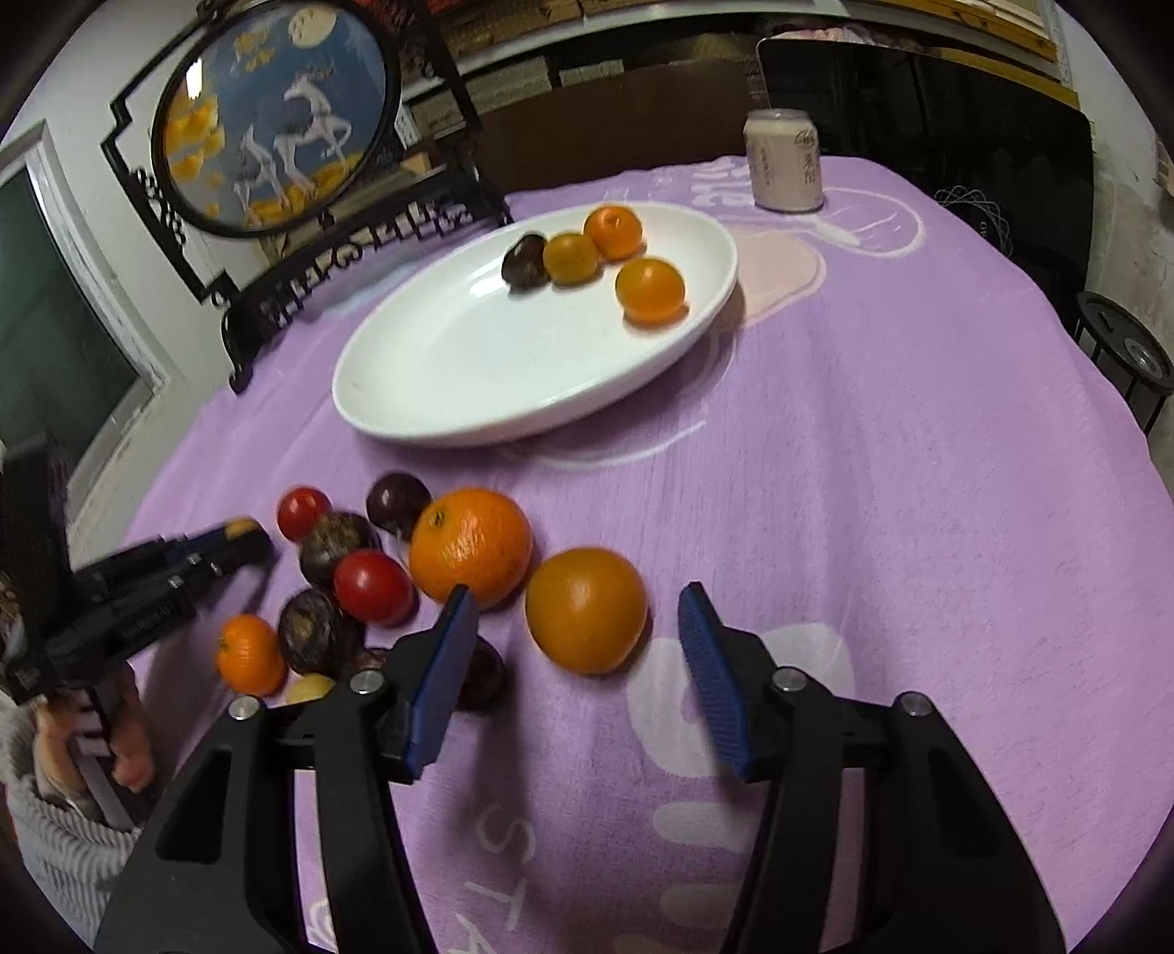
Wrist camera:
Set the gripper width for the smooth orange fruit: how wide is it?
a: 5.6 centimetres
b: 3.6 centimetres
b: 3.6 centimetres
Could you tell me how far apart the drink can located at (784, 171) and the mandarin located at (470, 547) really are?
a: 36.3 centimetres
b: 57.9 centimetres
a: 36.3 centimetres
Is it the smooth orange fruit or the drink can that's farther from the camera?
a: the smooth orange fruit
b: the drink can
b: the drink can
